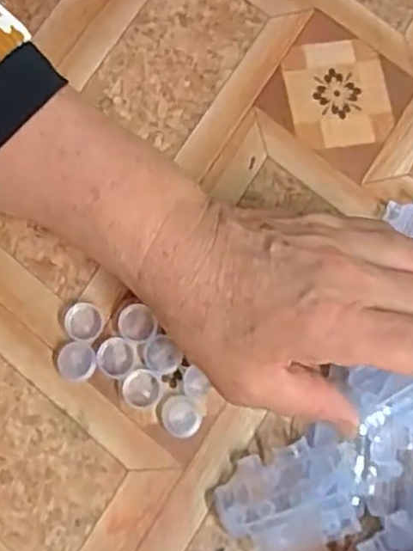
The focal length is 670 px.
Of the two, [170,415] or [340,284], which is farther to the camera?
[170,415]

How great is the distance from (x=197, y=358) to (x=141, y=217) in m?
0.067

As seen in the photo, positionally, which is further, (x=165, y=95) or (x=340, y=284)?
(x=165, y=95)

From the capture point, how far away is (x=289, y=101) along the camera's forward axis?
385mm

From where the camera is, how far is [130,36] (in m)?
0.376

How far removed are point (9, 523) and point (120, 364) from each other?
0.093m

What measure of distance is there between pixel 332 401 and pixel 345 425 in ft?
0.052

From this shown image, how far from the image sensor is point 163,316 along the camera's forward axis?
310mm

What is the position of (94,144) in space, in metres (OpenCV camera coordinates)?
(-0.052, -0.060, 0.302)

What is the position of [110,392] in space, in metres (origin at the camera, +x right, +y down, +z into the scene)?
(-0.051, 0.059, 0.358)

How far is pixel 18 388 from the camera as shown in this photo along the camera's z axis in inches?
13.83

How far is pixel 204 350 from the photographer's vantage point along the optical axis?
30.7cm

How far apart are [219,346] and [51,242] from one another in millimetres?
115

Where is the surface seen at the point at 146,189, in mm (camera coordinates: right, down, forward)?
(-28, -39, 304)

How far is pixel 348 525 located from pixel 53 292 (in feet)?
0.590

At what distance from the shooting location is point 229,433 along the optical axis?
0.366m

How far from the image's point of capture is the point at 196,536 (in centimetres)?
35.9

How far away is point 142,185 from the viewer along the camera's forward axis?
11.99 inches

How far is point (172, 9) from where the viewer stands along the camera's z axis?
0.381m

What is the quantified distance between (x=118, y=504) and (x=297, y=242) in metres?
0.160

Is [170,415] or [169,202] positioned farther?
[170,415]
